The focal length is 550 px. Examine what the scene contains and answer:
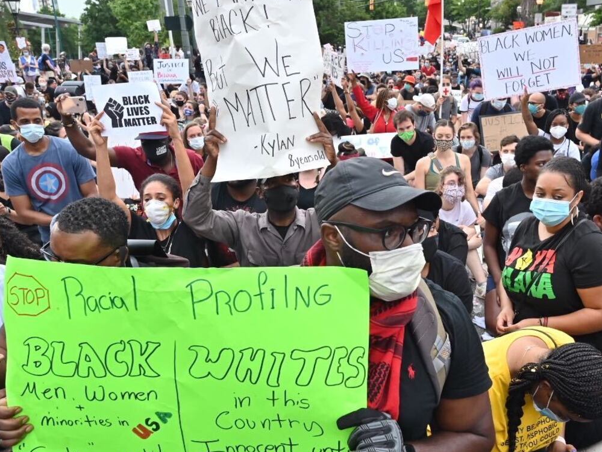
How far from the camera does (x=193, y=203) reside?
10.2 feet

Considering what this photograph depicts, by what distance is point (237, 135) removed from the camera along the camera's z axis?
3.09 m

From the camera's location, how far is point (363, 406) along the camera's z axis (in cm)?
154

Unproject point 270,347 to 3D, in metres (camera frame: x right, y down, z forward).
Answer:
(-0.09, 0.35, 1.59)

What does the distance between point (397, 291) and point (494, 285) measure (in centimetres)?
275

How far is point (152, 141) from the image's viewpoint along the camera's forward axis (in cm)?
504

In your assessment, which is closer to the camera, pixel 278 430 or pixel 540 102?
pixel 278 430

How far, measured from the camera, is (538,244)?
3.09 m

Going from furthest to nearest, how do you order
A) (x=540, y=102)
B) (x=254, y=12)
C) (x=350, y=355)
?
(x=540, y=102), (x=254, y=12), (x=350, y=355)

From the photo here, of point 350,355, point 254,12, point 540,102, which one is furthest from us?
point 540,102

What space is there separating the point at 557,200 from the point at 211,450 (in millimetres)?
2322

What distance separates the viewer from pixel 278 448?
162 centimetres

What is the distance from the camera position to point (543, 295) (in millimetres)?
2995

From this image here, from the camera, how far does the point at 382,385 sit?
1.55m

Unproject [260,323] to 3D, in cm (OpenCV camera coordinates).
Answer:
(-12, 28, 159)

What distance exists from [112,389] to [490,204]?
3269mm

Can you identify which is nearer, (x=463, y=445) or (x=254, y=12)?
(x=463, y=445)

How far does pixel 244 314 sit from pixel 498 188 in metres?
4.24

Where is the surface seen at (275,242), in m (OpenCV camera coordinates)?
(-0.15, 0.10, 3.17)

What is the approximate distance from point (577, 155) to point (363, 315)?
6071 millimetres

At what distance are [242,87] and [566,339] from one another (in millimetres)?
2057

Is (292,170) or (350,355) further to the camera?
(292,170)

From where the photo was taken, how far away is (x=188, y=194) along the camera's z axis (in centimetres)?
311
